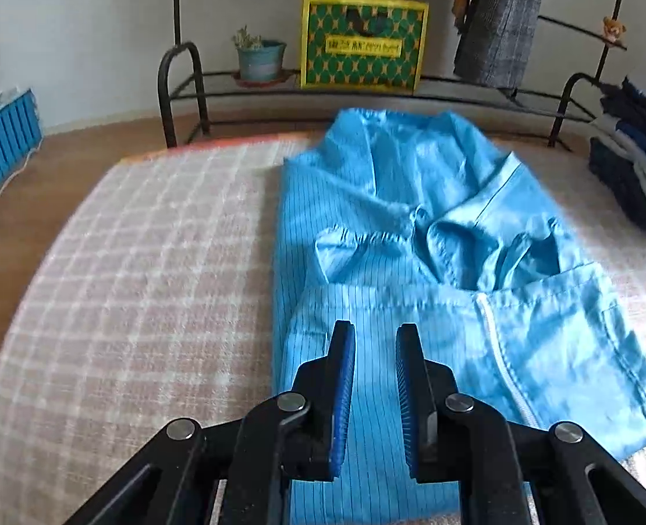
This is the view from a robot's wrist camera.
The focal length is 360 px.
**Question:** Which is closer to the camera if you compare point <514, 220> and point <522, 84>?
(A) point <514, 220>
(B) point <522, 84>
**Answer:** A

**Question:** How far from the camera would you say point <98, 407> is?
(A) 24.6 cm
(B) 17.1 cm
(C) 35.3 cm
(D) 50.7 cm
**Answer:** A

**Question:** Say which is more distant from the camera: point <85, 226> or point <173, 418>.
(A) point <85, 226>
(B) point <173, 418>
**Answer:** A

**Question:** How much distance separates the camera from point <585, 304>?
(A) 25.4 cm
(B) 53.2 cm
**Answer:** A

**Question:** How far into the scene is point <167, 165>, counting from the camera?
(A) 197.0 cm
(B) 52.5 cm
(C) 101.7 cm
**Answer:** B

